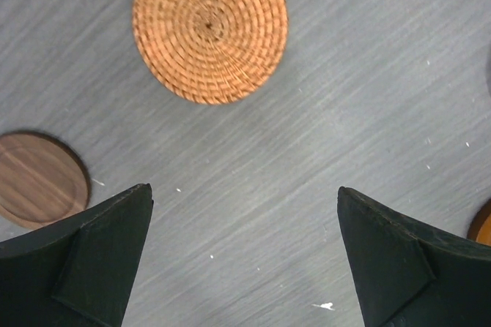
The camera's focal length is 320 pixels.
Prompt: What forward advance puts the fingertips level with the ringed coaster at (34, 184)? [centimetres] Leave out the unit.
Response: 6.5

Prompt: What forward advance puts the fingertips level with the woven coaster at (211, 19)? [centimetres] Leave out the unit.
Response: 12.9

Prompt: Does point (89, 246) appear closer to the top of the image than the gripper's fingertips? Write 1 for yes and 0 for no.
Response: 0

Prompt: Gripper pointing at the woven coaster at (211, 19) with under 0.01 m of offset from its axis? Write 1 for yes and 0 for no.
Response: 0

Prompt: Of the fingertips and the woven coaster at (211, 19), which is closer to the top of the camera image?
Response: the woven coaster at (211, 19)

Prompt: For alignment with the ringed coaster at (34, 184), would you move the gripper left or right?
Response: left

